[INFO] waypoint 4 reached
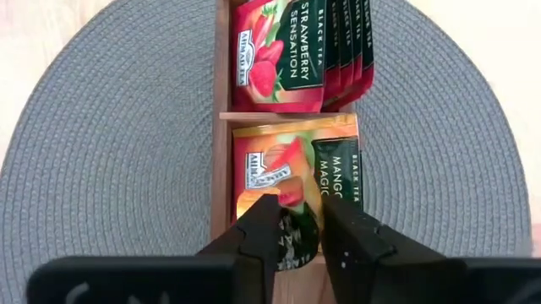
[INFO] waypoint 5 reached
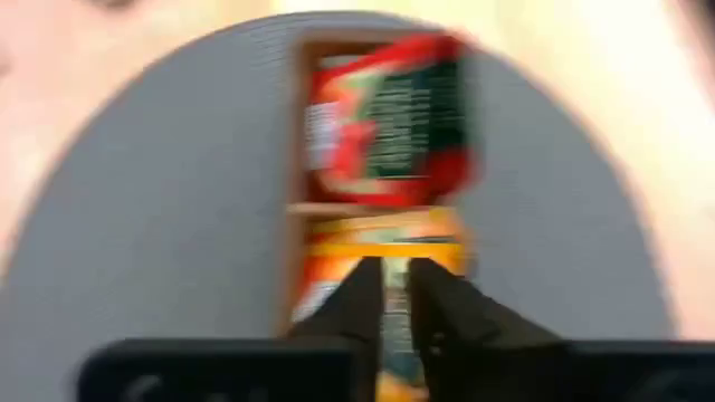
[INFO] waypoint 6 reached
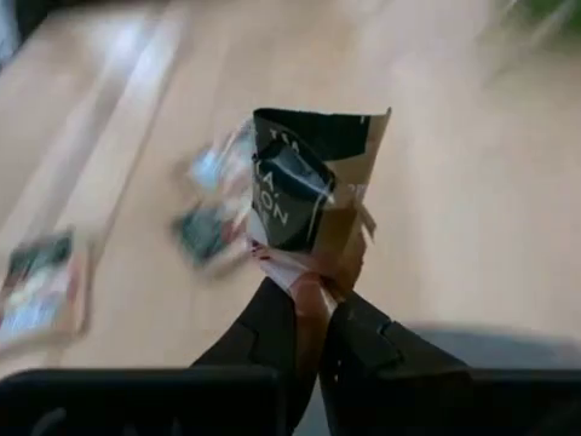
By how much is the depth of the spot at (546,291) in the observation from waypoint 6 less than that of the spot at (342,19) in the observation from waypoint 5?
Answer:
5.9 centimeters
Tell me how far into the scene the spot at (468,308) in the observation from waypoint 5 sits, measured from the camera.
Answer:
about 6.9 centimeters
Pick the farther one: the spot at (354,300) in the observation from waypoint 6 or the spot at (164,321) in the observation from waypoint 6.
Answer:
the spot at (164,321) in the observation from waypoint 6
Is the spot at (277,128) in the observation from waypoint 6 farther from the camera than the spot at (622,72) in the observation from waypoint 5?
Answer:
nope
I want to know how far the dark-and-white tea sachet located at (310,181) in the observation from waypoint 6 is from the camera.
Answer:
about 8.2 centimeters
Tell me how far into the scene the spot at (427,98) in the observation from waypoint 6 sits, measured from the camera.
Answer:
about 28.8 centimeters
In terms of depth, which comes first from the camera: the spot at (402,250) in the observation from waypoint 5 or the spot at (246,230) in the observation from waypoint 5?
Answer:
the spot at (402,250) in the observation from waypoint 5
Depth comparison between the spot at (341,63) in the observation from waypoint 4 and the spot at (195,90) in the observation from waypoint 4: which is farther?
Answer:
the spot at (195,90) in the observation from waypoint 4
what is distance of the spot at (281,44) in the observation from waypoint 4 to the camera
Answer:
about 14.4 centimeters
